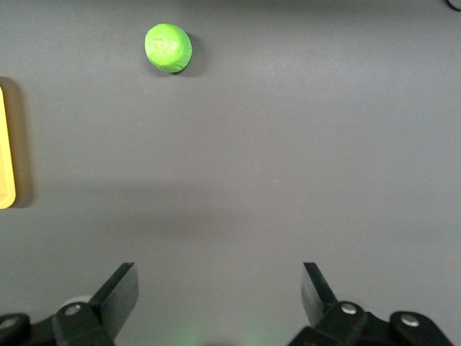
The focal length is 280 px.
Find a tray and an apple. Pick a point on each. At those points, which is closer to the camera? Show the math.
Tray: at (6, 144), depth ≈ 53.2 cm
Apple: at (169, 47), depth ≈ 44.2 cm
Comparison: 44.2 < 53.2
Closer to the camera: apple
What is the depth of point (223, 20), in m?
0.497
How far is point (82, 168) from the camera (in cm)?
56.4
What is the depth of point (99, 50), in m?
0.512
